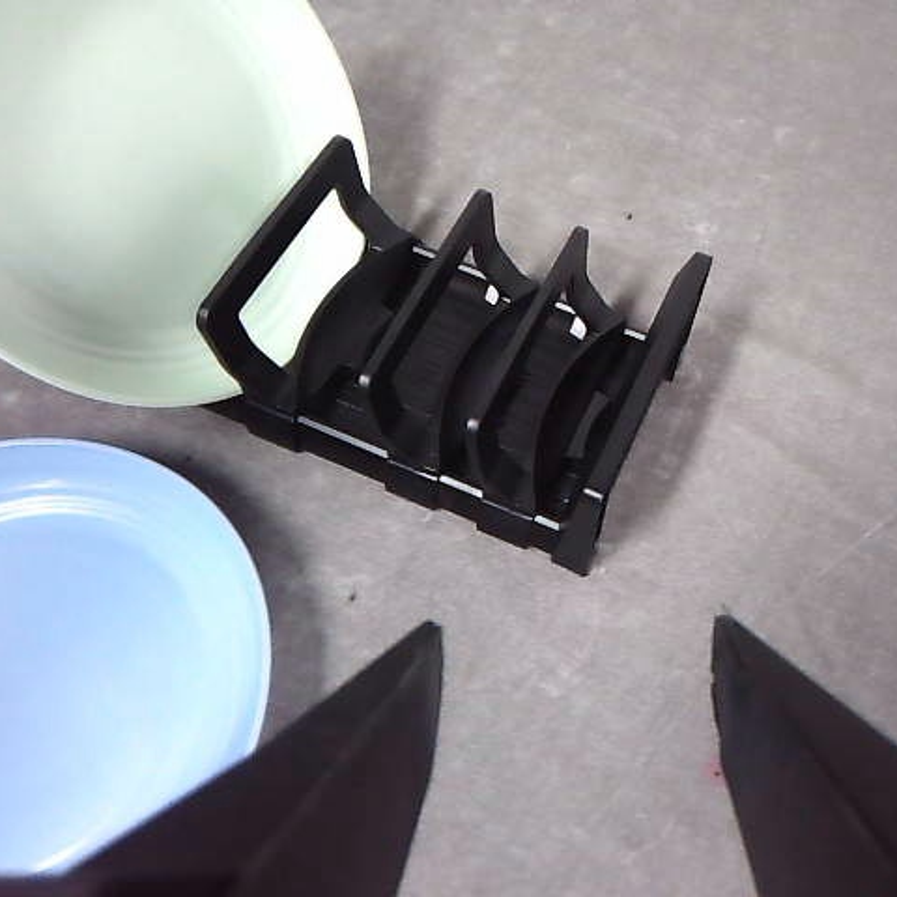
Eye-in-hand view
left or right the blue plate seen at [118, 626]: Left.
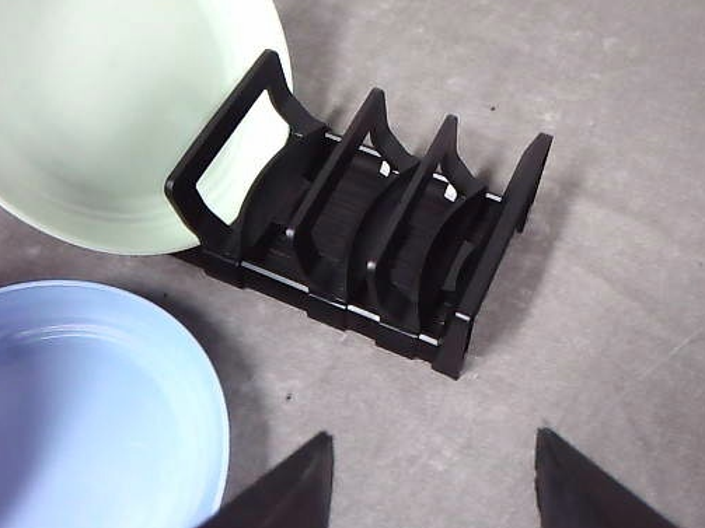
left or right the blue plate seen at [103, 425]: Left.
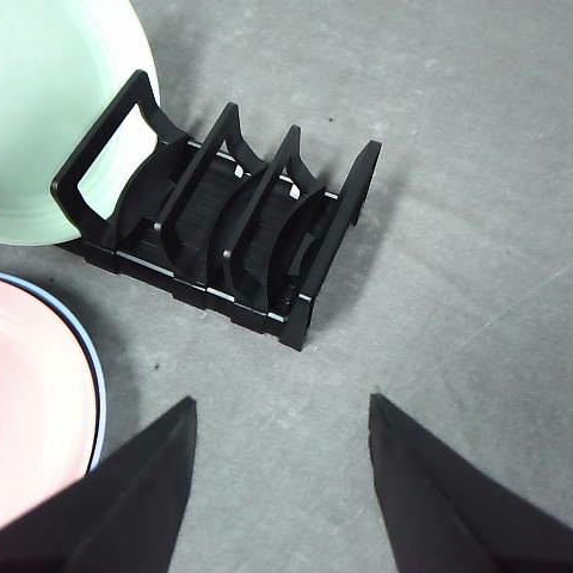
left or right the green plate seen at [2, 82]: Left.
